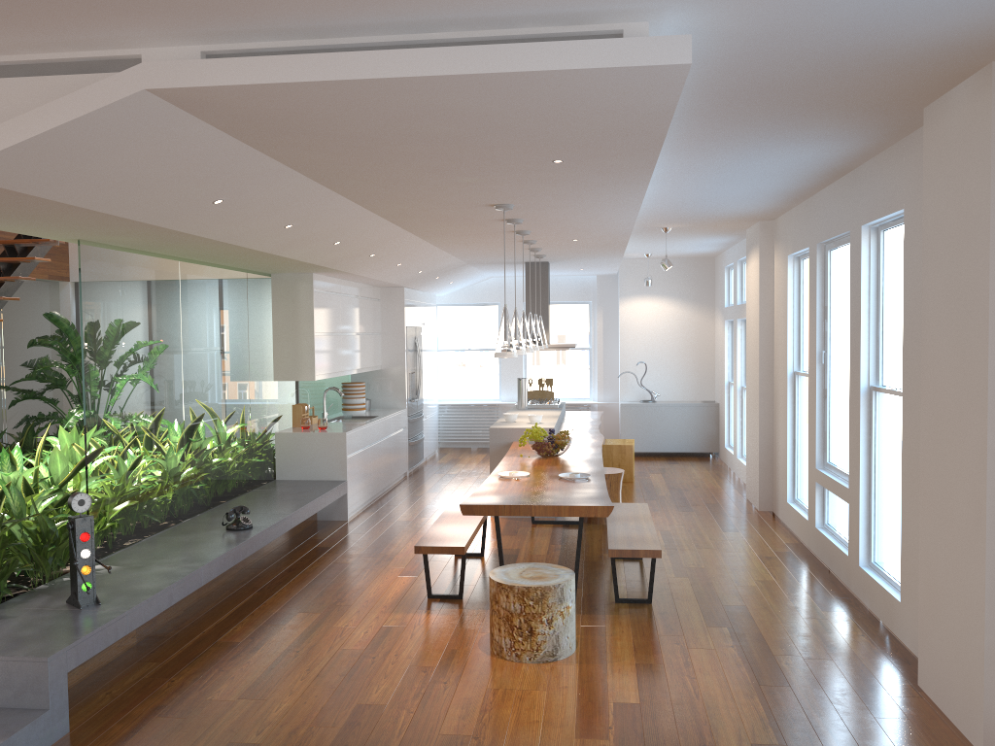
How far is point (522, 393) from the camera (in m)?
9.756
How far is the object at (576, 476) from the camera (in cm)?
588.6
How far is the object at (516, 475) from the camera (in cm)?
598.1
